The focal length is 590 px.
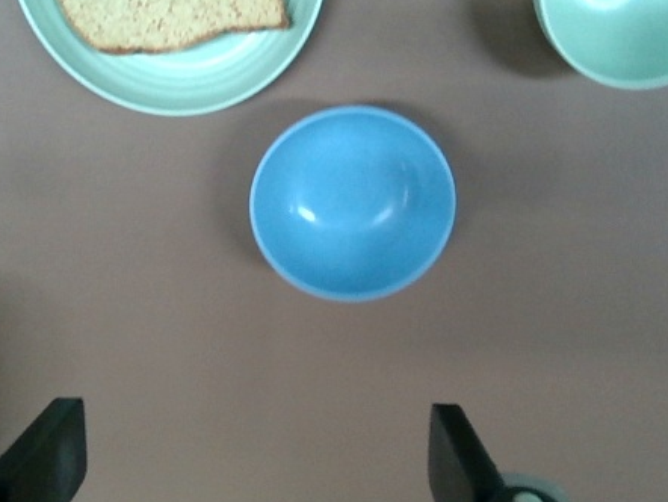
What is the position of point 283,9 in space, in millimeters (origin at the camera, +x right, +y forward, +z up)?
(-32, 364, 154)

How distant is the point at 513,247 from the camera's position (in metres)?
0.469

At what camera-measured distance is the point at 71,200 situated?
1.404 feet

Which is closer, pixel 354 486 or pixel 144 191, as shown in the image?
pixel 144 191

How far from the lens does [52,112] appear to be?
401mm

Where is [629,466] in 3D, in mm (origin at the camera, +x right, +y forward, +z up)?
(269, 565, -196)

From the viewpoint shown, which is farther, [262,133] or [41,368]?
[41,368]

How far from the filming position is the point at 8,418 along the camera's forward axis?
1.652 ft

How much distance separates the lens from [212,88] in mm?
392

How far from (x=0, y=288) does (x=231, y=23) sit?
0.282 m

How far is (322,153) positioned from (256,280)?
0.121 metres

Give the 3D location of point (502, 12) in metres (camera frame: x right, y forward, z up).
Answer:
(0.114, 0.396, 0.162)

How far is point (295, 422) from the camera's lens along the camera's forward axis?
52.3 cm

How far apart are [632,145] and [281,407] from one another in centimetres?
34.9

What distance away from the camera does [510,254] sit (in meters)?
0.471

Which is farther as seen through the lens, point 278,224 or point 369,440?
point 369,440

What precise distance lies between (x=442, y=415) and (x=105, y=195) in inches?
13.92

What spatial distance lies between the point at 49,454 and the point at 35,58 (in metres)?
0.345

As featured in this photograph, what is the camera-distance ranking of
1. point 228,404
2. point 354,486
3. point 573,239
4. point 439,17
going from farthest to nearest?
point 354,486 → point 228,404 → point 573,239 → point 439,17

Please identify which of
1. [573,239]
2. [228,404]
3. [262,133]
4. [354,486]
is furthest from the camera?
[354,486]

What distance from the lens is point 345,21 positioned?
392mm

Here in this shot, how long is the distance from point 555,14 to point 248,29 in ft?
0.646

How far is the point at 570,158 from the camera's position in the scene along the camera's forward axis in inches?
17.39
